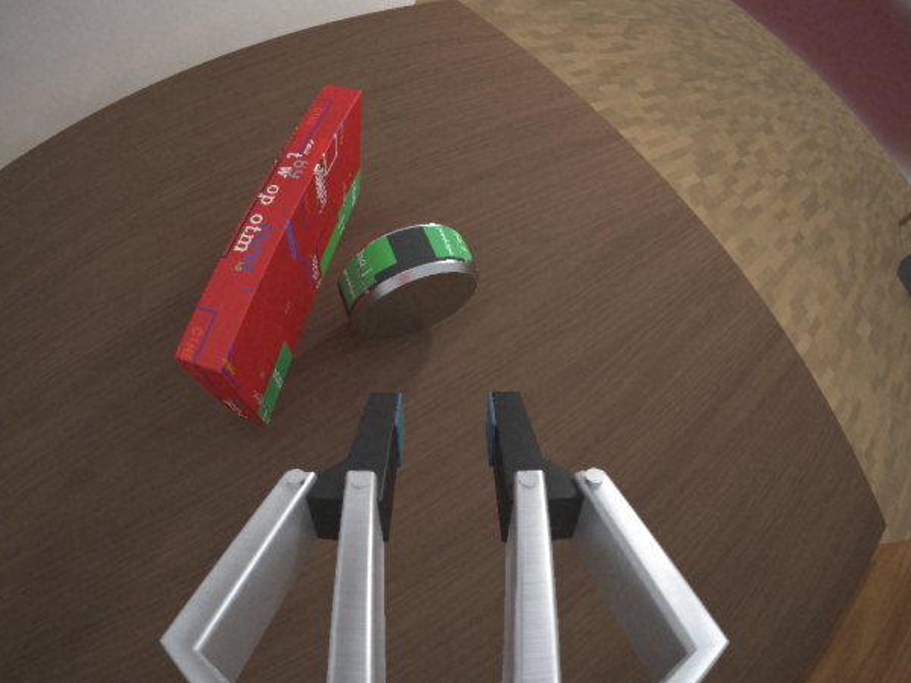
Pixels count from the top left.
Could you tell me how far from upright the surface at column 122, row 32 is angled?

0 degrees.

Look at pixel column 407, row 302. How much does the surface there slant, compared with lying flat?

90 degrees.

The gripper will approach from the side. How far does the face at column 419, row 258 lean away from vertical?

89 degrees.

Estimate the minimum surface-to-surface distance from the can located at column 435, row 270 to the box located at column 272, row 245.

0.9 inches.

